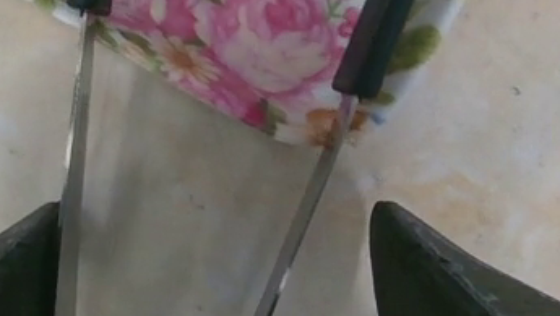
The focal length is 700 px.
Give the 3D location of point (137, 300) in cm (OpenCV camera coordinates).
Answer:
(-3.2, 3.1, 15.5)

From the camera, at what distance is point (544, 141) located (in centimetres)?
17.0

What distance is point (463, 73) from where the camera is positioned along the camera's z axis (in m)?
0.165

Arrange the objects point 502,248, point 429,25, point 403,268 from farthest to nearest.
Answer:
point 502,248 → point 429,25 → point 403,268

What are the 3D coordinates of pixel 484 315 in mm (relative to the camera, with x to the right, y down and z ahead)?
(26, 20, 91)

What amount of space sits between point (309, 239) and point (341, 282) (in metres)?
0.013

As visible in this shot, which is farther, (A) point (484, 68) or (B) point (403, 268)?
(A) point (484, 68)

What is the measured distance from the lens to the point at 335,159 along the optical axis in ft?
0.528

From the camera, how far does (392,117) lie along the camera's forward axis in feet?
0.534

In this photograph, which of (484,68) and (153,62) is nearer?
(153,62)

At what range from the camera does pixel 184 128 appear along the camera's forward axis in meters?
0.155

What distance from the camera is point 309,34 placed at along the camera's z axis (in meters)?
0.155

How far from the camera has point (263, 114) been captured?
14.3 cm

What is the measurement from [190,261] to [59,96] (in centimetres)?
4.6

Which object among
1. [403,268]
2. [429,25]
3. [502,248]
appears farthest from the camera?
[502,248]

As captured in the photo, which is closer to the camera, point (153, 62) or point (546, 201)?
point (153, 62)

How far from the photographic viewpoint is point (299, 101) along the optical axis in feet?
0.506

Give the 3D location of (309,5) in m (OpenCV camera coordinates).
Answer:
(0.006, -0.034, 0.155)

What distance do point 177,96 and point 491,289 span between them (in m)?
0.081

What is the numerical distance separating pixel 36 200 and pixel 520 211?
4.38 inches

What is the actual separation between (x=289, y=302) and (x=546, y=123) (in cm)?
7.4

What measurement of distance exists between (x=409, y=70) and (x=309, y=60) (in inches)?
0.91

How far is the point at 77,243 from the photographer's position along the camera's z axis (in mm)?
152
